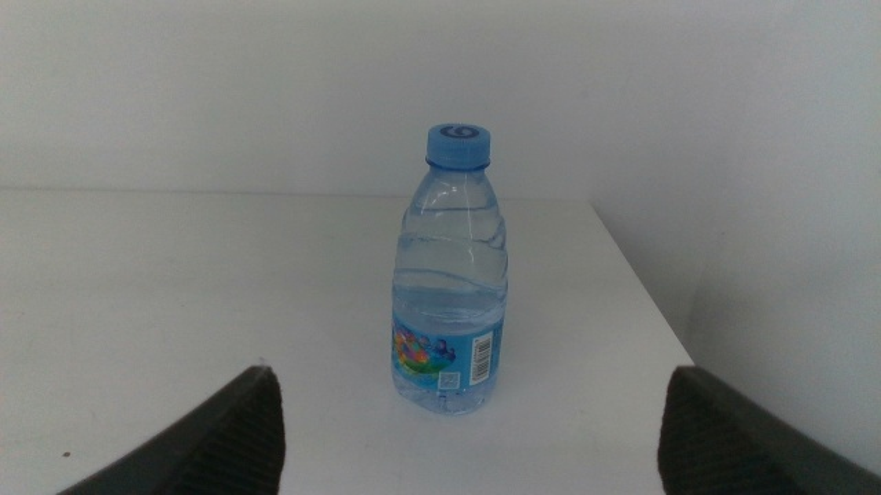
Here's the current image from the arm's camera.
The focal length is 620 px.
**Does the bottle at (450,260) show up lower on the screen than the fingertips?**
no

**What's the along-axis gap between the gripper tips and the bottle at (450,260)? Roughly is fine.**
around 8 inches

